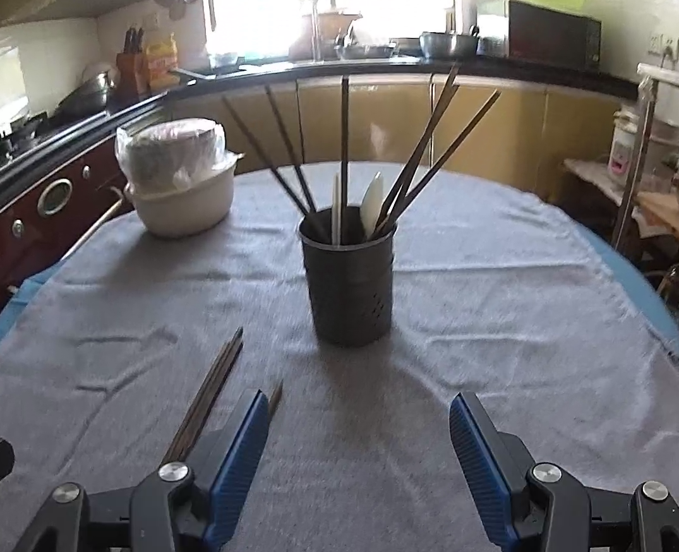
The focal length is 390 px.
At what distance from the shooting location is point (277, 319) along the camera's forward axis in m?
0.376

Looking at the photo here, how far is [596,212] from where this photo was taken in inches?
50.59

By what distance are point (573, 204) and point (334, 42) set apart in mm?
1130

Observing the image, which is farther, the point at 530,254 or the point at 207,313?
the point at 530,254

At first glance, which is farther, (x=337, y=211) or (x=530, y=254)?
(x=530, y=254)

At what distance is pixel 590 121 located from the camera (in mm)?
1124

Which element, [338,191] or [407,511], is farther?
[338,191]

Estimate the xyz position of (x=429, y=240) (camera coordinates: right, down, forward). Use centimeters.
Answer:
(11.4, -4.6, 48.4)

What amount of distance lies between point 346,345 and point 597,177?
1.136 meters

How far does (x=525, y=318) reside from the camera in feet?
1.147

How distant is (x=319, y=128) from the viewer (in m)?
1.174

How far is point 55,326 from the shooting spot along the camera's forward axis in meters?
0.390

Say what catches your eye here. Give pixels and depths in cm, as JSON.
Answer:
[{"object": "round worktop", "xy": [620, 265], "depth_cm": 40.9}]

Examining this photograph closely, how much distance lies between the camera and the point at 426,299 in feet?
1.271

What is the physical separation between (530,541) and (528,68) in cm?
148.0

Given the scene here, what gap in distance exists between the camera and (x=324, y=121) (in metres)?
1.162

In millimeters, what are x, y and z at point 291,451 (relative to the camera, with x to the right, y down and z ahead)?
(-35, 124, 254)

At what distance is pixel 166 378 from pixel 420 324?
0.240m
